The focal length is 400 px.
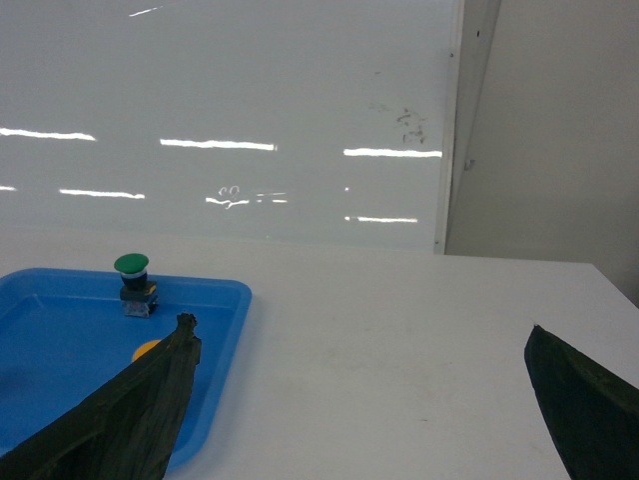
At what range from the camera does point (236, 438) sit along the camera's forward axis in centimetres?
37.0

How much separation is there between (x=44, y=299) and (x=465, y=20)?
747 mm

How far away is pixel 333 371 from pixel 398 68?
50.2 cm

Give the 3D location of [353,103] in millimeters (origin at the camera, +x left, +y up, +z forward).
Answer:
(-49, 247, 675)

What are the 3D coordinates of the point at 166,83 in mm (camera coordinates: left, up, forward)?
(264, 277, 665)

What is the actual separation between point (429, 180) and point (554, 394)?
0.635m

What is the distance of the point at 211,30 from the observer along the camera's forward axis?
0.647 metres

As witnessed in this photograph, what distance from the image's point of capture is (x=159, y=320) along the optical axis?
495 mm

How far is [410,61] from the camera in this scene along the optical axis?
2.178ft

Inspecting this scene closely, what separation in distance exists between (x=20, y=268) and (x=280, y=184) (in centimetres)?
40.9

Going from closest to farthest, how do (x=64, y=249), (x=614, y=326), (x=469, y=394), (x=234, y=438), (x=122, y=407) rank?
(x=122, y=407), (x=234, y=438), (x=469, y=394), (x=614, y=326), (x=64, y=249)

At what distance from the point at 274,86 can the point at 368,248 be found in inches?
12.41

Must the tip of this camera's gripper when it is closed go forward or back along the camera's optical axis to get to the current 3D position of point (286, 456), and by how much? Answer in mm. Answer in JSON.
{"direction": "forward", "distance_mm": 258}

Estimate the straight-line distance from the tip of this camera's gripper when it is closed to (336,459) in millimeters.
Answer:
309

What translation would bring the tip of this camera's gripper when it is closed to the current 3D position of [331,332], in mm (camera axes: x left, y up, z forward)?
(0, -81, 402)

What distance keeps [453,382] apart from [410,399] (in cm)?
5.8

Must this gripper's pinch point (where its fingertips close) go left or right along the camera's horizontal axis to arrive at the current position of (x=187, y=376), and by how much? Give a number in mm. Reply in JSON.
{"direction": "left", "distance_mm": 41}

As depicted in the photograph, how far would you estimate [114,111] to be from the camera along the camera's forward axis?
0.675 m

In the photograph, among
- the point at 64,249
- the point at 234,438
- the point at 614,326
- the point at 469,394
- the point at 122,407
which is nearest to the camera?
the point at 122,407

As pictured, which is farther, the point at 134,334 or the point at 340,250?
the point at 340,250

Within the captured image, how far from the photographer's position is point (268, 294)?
559 mm

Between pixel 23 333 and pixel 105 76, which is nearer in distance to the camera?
pixel 23 333

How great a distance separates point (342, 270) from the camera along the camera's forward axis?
63.0cm

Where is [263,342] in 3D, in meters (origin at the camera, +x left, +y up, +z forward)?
(0.074, -0.111, 0.479)

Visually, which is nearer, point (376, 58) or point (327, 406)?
point (327, 406)

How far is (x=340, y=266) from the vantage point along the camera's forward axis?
25.16 inches

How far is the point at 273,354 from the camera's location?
1.519ft
